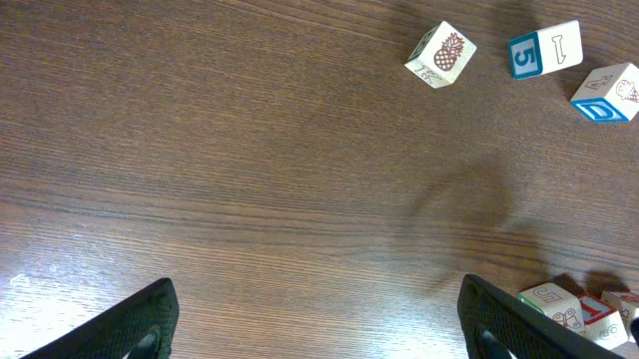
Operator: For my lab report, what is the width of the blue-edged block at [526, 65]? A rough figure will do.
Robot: 23mm
